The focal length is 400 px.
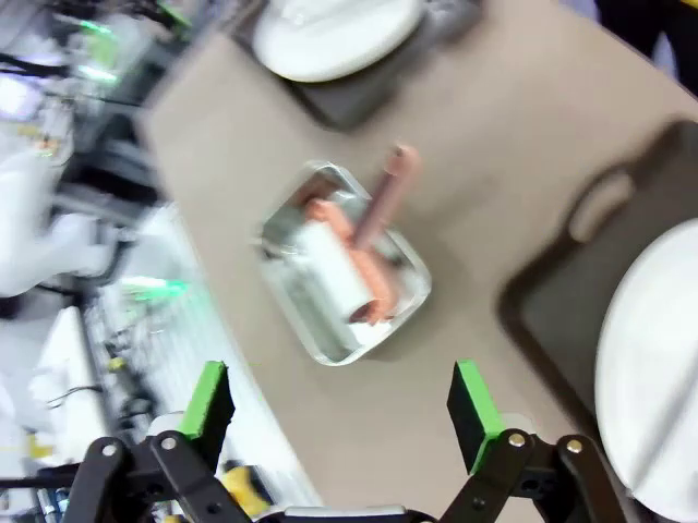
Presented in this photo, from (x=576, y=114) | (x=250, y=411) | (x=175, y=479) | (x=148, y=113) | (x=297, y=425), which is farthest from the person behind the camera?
(x=148, y=113)

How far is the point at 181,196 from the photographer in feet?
1.897

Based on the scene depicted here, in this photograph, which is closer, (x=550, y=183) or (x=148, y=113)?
(x=550, y=183)

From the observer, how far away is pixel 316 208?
0.396 m

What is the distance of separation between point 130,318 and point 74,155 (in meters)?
1.161

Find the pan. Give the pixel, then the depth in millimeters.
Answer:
(345,260), 367 millimeters

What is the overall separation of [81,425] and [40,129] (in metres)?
1.823

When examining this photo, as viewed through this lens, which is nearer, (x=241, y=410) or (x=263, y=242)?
(x=263, y=242)

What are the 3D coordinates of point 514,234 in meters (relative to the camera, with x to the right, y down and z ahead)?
(0.150, -0.031, 0.343)

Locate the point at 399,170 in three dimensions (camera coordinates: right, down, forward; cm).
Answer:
(3.6, -7.4, 29.0)

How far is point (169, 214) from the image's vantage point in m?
0.810

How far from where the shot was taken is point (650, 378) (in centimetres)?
24.6

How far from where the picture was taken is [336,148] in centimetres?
45.5

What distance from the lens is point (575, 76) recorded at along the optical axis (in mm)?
340

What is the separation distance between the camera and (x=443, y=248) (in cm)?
37.2

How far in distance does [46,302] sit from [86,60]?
6.987ft

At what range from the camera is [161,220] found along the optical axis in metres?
0.812

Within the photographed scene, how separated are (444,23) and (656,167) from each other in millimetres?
290
